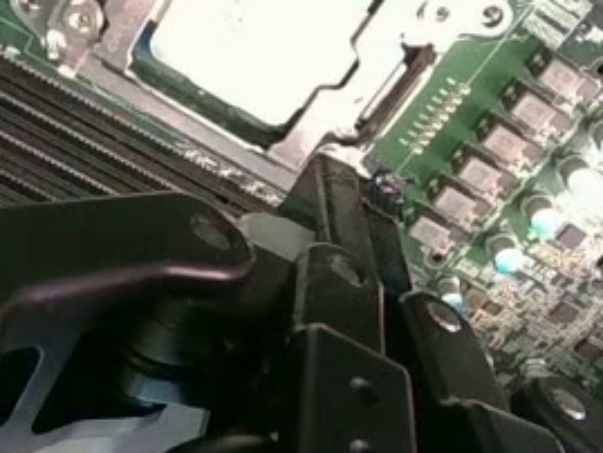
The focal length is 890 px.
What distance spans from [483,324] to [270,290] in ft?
0.523

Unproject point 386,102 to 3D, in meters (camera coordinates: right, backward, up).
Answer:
(0.021, -0.220, 0.030)

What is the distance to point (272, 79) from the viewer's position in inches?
8.36

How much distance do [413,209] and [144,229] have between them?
0.476 ft

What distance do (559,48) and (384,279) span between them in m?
0.114

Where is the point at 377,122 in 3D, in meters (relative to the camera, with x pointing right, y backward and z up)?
(0.019, -0.222, 0.026)

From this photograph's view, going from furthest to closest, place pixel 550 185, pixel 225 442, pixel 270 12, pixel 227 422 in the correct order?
pixel 550 185 > pixel 270 12 > pixel 227 422 > pixel 225 442

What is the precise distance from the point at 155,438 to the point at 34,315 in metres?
0.030

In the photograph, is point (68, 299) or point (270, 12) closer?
point (68, 299)

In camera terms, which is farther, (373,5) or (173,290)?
(373,5)

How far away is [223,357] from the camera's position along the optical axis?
108 mm

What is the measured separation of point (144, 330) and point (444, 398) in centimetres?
3.6

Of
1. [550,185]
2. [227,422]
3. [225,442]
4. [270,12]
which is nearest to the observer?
[225,442]

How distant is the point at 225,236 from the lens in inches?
4.36

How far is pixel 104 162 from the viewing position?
0.757ft

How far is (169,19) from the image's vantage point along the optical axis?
204mm

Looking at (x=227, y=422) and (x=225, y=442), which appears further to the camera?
(x=227, y=422)

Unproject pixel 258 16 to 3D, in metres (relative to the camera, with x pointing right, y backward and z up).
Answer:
(-0.010, -0.204, 0.048)

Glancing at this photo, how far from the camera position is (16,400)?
0.090 m

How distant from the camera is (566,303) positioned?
258 mm

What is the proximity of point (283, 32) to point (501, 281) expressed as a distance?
98 millimetres

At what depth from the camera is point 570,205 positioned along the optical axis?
24.2cm

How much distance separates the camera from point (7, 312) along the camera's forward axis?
0.269 feet
